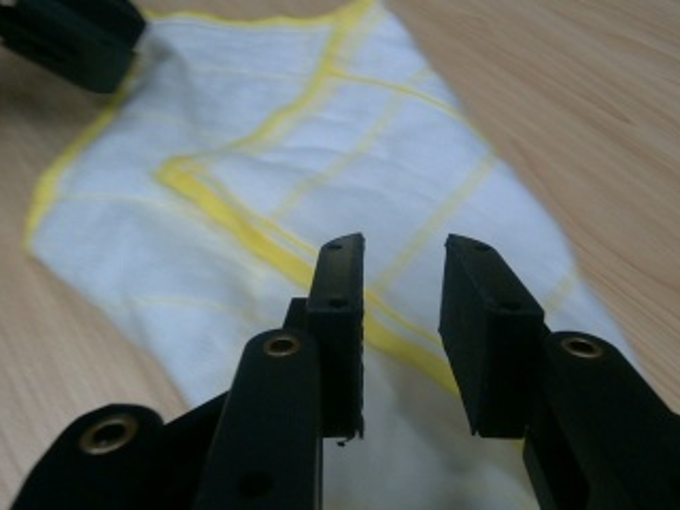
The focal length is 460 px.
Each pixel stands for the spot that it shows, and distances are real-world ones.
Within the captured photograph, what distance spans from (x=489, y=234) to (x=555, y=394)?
4.84 inches

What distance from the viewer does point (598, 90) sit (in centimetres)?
22.9

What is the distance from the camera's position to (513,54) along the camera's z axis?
0.244 meters

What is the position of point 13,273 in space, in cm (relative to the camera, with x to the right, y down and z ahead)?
(-11.5, 0.6, 16.6)

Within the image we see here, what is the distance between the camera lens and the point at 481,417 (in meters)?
0.075

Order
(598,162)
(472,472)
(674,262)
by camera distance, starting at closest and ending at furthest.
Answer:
(472,472)
(674,262)
(598,162)

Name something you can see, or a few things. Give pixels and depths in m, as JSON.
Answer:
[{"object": "cloth", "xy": [315, 179], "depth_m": 0.192}]

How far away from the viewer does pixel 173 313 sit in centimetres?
15.8

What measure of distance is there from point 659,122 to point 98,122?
0.263 metres

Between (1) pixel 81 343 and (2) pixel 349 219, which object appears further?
(2) pixel 349 219

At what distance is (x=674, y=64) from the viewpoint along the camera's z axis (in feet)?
0.796

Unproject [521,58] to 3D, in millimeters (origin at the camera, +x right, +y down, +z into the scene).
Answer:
(97, -105, 242)

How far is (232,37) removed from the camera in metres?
0.248

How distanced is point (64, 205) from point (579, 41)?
0.886 feet

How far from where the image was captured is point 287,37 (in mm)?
248

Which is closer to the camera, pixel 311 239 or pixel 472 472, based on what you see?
pixel 472 472

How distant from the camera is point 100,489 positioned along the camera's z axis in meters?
0.051

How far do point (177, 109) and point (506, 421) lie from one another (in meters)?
0.198
